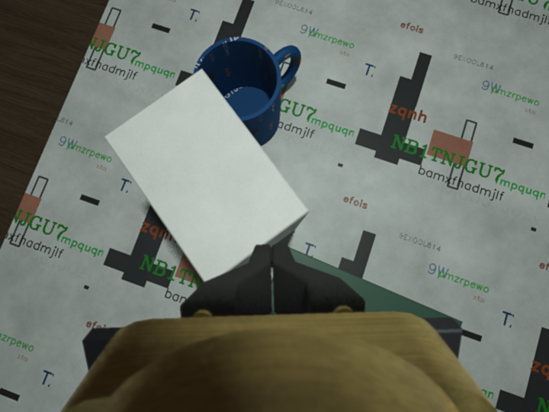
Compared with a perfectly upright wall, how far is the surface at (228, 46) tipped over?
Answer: 1 deg.
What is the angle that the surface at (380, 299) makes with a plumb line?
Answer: 90 deg.
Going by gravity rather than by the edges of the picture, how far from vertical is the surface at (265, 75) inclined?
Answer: 1 deg.
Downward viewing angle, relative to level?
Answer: 83 deg.
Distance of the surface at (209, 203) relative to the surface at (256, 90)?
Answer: 9 in.
